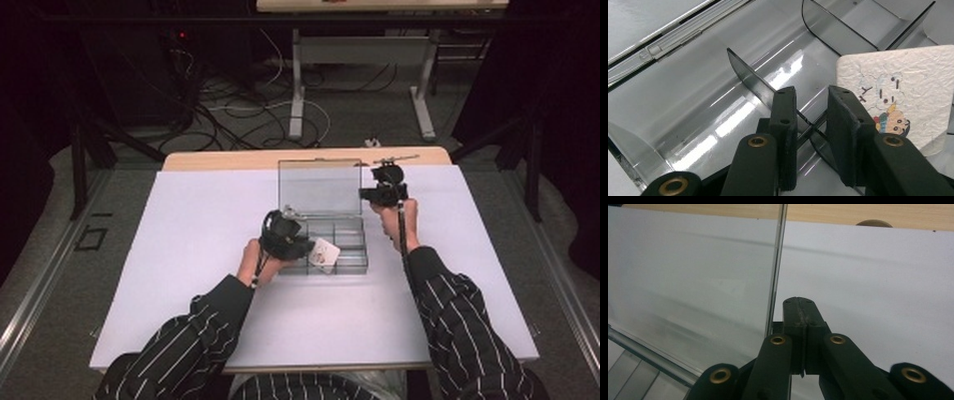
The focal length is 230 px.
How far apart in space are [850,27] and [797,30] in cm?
3.7

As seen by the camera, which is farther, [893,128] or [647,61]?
[647,61]

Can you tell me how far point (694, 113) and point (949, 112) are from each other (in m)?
0.134

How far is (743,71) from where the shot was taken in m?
0.128

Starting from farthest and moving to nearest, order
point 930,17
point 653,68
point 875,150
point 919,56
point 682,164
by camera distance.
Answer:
point 930,17 → point 653,68 → point 682,164 → point 919,56 → point 875,150

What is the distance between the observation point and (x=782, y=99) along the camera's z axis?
0.091 m

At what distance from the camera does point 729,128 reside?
0.427 ft

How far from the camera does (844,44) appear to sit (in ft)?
0.514

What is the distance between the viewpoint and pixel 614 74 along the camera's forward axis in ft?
0.473

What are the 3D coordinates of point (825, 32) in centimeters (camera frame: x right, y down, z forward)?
(3.1, -4.5, 16.1)

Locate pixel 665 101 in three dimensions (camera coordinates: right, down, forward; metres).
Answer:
(-0.066, 0.002, 0.137)

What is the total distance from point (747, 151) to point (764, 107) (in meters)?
0.072

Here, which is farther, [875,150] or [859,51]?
[859,51]

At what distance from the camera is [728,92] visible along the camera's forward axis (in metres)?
0.140

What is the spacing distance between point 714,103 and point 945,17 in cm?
18.1

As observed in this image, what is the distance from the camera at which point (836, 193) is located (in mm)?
116

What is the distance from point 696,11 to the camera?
0.167 m

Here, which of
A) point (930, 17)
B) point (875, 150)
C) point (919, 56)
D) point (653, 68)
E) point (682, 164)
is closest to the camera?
point (875, 150)

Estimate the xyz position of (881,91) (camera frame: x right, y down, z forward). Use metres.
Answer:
(0.045, -0.003, 0.102)

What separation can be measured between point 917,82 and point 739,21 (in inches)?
4.70

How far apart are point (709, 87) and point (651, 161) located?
50 mm

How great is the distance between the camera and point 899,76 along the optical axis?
0.100 meters
